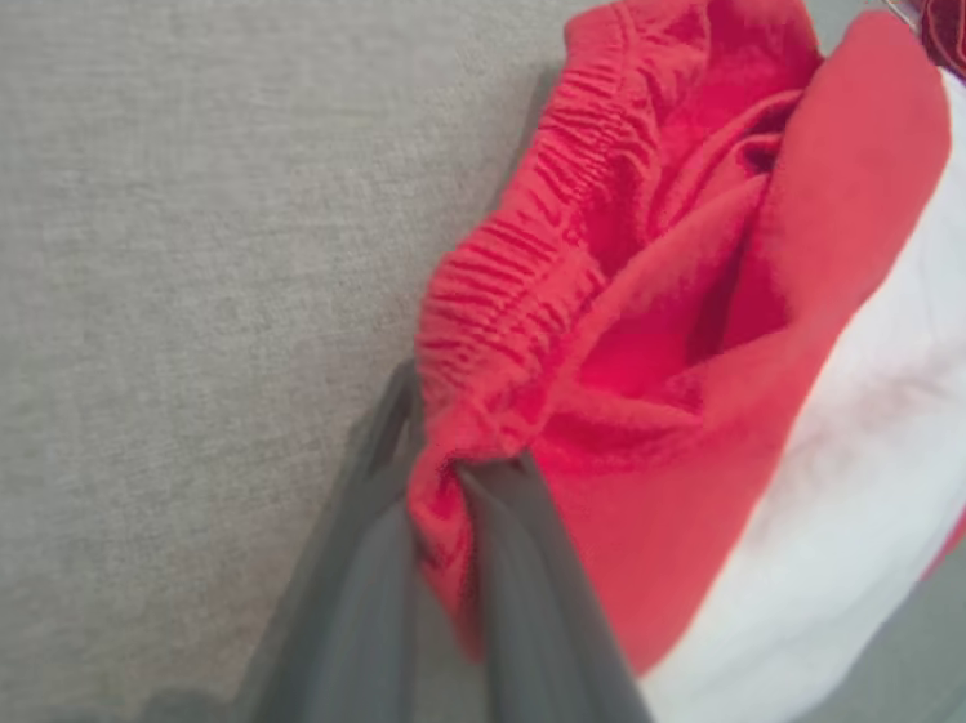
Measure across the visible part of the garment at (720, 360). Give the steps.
Actual span: about 12.1 cm
Endpoints: (503, 196), (957, 538)
Span in pixels = sqrt((957 - 503)^2 + (538 - 196)^2) = 568 px
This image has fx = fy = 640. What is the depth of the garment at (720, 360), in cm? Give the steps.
Distance from the camera = focal length * actual span / span in pixels = 640 * 12.1 / 568 = 13.6 cm
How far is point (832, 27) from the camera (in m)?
0.328
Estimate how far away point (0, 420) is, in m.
0.109
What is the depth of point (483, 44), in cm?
20.5
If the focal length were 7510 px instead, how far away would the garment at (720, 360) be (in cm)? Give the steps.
Distance from the camera = focal length * actual span / span in pixels = 7510 * 12.1 / 568 = 160.0 cm
